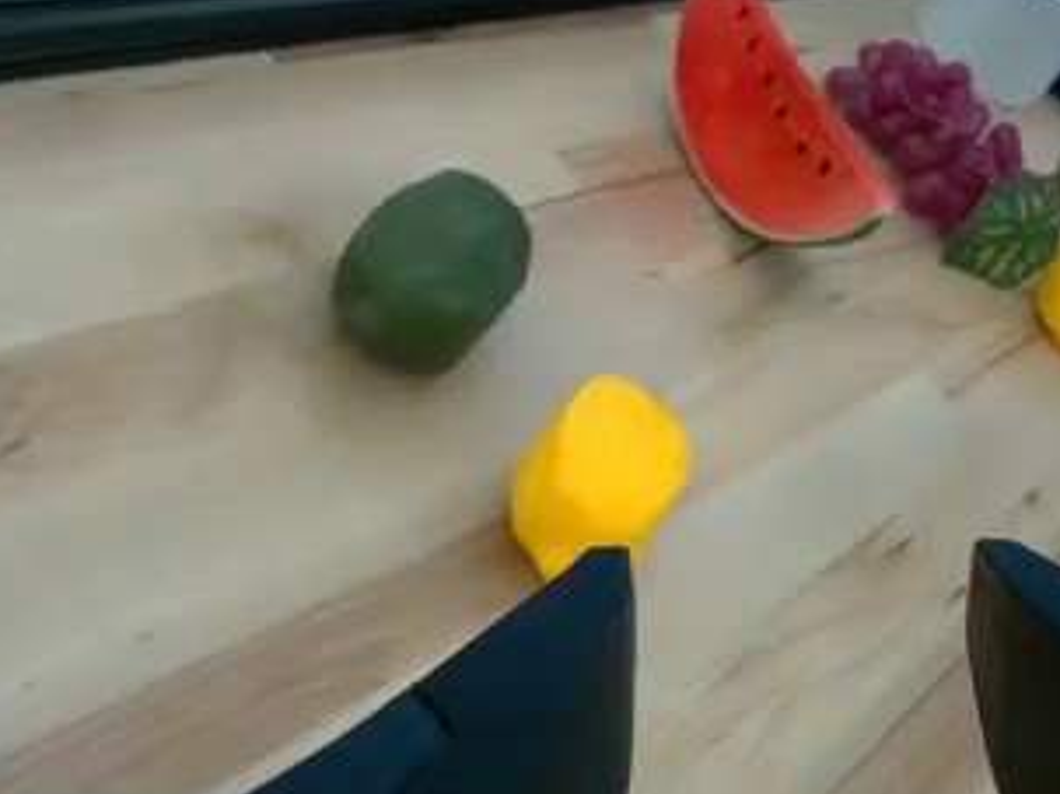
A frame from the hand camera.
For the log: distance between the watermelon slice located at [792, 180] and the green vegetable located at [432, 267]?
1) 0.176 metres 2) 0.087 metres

1)

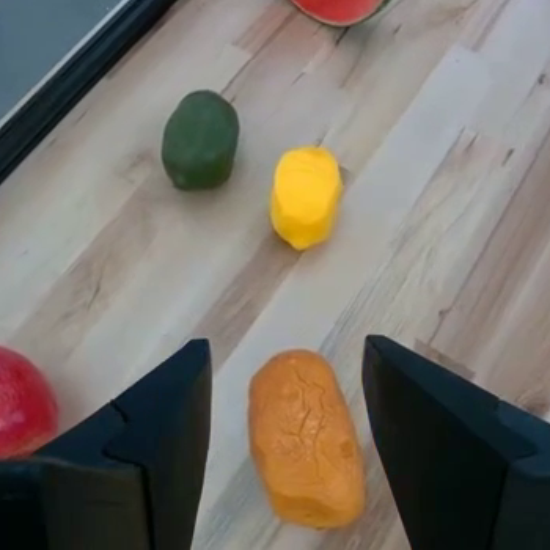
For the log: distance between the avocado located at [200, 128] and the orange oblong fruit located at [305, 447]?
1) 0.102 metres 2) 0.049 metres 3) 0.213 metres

3)

